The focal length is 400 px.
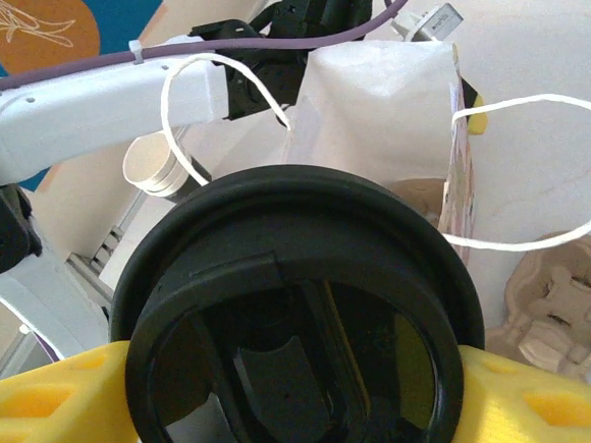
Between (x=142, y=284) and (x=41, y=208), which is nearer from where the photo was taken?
(x=142, y=284)

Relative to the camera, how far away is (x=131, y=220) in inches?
29.68

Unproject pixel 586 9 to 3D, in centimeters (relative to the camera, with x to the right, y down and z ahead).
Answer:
(37.2, -27.1, 51.5)

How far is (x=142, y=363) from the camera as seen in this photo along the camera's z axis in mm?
77

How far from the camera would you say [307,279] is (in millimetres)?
72

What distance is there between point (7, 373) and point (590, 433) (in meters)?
0.906

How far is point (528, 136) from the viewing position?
0.486 m

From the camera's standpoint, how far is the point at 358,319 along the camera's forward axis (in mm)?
79

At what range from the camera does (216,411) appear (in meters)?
0.084

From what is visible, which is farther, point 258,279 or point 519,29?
point 519,29

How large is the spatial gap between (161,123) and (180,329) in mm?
272

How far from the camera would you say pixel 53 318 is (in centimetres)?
38.8

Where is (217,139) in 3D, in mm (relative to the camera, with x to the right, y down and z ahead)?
(-140, -148, 716)

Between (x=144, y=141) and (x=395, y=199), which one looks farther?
(x=144, y=141)

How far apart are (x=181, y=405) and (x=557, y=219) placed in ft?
1.562

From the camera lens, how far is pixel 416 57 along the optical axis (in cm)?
29.7

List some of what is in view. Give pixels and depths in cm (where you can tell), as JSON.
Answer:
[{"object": "round black lid", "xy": [291, 324], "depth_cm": 7.8}, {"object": "white string handle", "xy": [528, 246]}]

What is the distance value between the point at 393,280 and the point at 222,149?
0.660 metres
